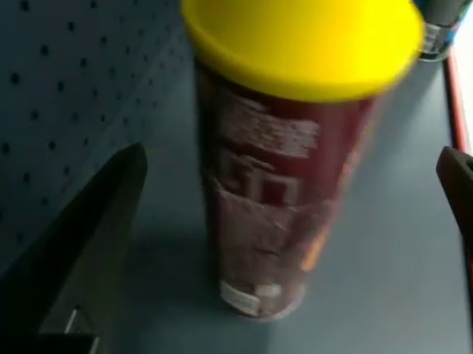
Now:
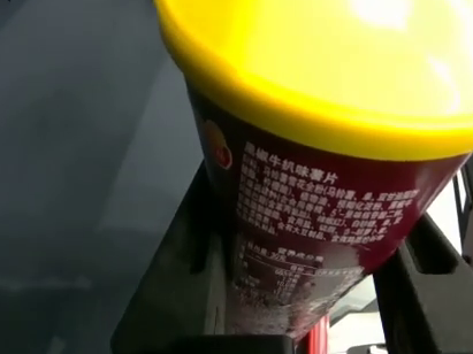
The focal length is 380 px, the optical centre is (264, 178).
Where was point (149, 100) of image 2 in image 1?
hidden
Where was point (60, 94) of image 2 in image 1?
hidden
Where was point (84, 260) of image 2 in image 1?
hidden
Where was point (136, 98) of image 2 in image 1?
hidden
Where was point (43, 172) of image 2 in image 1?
hidden
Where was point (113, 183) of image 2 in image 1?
hidden
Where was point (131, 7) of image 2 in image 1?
hidden
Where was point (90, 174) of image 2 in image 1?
hidden
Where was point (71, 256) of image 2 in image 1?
hidden
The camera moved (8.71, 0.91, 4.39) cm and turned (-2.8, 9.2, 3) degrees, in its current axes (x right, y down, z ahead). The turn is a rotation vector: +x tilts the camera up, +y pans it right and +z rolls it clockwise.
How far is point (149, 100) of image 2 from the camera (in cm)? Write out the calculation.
Match in image 1: hidden, so can't triangulate
Estimated depth ≈ 32.4 cm
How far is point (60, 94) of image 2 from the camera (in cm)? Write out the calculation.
Match in image 1: hidden, so can't triangulate
Estimated depth ≈ 31.5 cm
